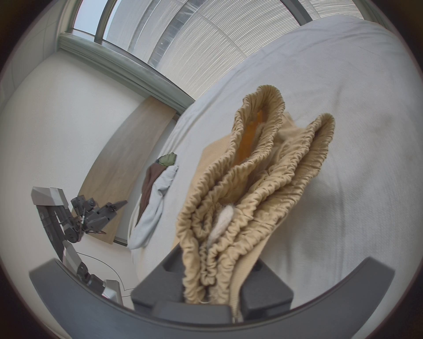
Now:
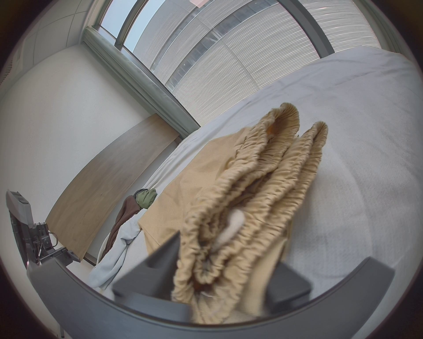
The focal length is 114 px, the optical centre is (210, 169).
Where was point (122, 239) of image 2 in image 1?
[158, 190]
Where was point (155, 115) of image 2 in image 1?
[150, 97]
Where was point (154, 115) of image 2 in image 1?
[149, 97]
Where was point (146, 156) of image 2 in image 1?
[151, 135]
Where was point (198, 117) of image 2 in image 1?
[190, 90]
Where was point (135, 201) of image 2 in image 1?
[159, 164]
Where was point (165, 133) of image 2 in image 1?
[164, 112]
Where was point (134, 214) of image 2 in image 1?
[163, 171]
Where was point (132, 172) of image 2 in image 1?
[142, 151]
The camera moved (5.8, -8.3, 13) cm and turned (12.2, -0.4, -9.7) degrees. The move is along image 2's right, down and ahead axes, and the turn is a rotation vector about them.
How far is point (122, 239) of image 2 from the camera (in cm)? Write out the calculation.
Same point in image 1: (158, 190)
Lens distortion: too large to triangulate
Depth by eye ≈ 26.8 cm
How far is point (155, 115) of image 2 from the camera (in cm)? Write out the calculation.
Same point in image 1: (150, 97)
Lens distortion: too large to triangulate
Depth by eye ≈ 116.7 cm
